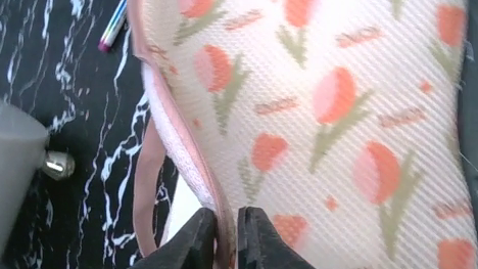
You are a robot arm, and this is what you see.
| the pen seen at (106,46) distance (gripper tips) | 12.0in |
